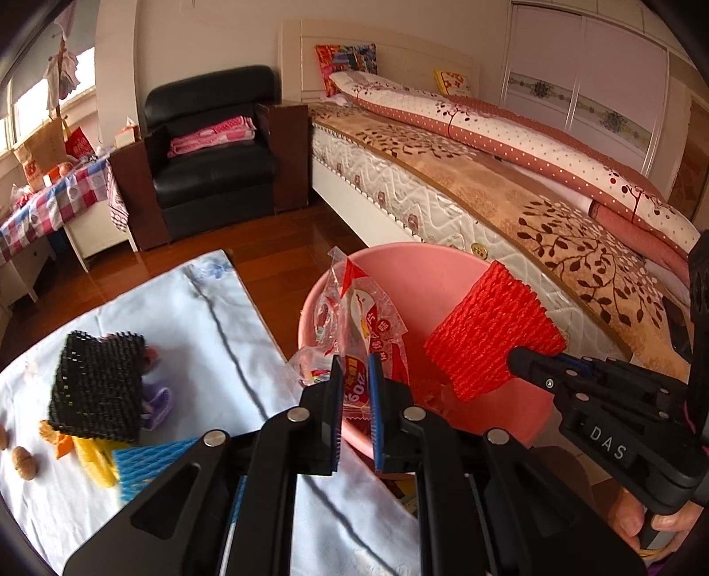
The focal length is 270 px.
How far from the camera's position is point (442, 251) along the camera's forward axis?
27.8 centimetres

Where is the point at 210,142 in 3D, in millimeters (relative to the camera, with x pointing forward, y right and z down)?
(1045, -706, -732)

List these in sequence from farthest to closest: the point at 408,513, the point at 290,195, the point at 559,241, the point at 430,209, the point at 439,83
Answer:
1. the point at 439,83
2. the point at 290,195
3. the point at 430,209
4. the point at 559,241
5. the point at 408,513

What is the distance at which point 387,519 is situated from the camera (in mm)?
125

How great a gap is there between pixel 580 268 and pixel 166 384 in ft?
1.866

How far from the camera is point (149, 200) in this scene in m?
0.889

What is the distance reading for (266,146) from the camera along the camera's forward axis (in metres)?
1.081

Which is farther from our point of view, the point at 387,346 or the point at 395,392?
the point at 387,346

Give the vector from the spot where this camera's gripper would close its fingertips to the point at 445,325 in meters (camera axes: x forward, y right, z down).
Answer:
(0.055, 0.064, -0.011)

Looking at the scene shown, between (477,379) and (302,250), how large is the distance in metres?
1.022

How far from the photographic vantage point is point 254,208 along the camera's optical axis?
1.193 m

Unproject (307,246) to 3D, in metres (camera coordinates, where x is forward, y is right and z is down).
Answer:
(1.137, -0.205, -0.193)

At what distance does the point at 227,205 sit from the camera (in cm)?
110.9

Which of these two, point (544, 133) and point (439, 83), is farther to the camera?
point (439, 83)

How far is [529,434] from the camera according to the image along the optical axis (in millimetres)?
147

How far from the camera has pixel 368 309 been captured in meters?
0.147

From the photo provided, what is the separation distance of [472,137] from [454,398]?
2.393ft

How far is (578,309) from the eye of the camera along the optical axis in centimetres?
34.8

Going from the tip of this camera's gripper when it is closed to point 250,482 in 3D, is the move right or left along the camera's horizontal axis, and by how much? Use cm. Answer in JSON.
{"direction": "left", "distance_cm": 2.5}

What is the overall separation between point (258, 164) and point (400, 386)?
4.003 feet

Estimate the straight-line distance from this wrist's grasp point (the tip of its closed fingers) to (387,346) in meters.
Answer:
0.025

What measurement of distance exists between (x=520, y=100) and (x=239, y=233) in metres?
2.943

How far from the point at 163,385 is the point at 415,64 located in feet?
7.403

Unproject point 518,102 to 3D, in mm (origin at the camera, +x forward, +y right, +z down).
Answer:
(1949, 1705, -1991)

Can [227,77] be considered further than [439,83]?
No

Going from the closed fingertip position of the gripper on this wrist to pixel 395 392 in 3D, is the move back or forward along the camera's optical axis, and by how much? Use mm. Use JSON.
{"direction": "back", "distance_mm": 36}

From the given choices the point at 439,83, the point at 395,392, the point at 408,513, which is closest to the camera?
the point at 395,392
